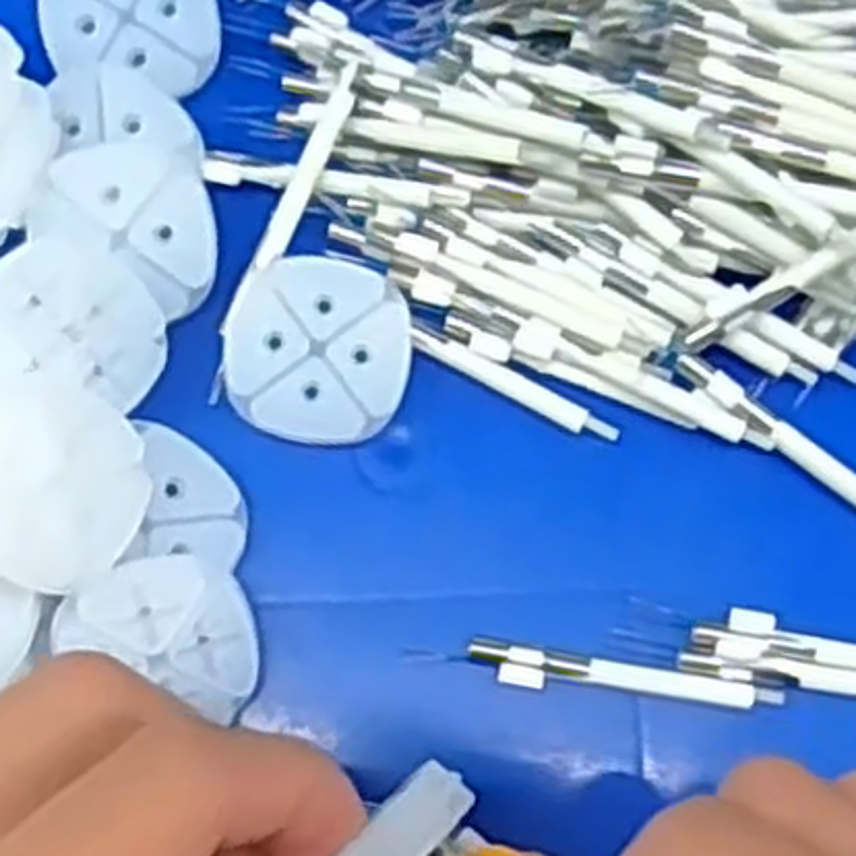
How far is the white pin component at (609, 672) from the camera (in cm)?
26.4
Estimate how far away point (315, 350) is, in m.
0.269
